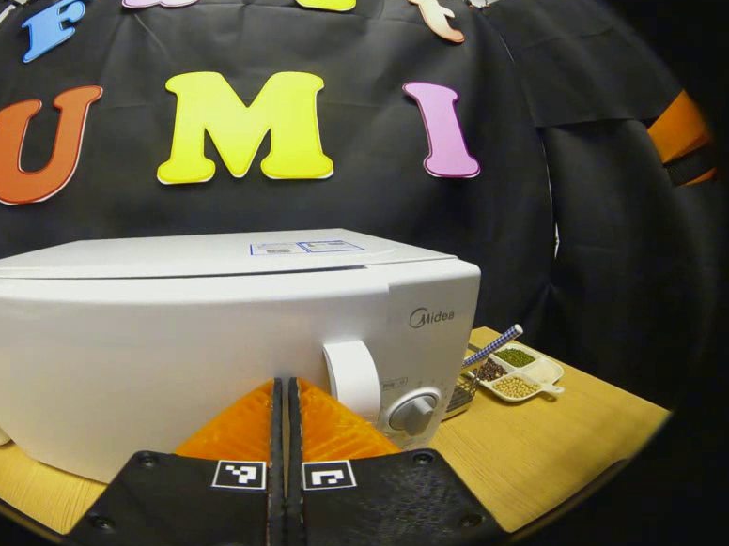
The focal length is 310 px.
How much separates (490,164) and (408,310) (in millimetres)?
736

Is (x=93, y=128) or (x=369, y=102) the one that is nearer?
(x=93, y=128)

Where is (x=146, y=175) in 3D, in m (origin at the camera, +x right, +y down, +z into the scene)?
(-0.392, -0.203, 0.415)

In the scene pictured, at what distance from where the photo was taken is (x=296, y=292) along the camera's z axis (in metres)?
0.136

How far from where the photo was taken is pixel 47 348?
0.087 m

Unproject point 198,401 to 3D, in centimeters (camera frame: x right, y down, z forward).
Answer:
(-8.3, 8.0, 12.8)

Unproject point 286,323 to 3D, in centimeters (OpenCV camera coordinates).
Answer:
(-3.6, 2.7, 13.6)

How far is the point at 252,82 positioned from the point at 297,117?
0.138 metres

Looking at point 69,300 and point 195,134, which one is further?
point 195,134

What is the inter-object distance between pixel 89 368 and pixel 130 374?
25mm

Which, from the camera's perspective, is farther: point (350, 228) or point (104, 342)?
point (350, 228)

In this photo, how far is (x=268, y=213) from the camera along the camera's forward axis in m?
0.534

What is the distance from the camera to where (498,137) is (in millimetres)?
717

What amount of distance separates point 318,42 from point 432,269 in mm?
721

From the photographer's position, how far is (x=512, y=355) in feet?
1.569

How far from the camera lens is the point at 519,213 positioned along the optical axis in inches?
30.73

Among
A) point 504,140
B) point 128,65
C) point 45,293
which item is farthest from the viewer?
point 504,140

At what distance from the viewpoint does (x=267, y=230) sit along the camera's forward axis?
0.537 meters

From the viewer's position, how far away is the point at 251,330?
0.130 m

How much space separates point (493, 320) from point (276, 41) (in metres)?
0.993

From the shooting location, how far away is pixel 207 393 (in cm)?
12.9

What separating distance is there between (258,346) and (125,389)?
0.272ft

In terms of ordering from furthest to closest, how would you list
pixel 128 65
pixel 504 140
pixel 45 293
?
pixel 504 140 → pixel 128 65 → pixel 45 293
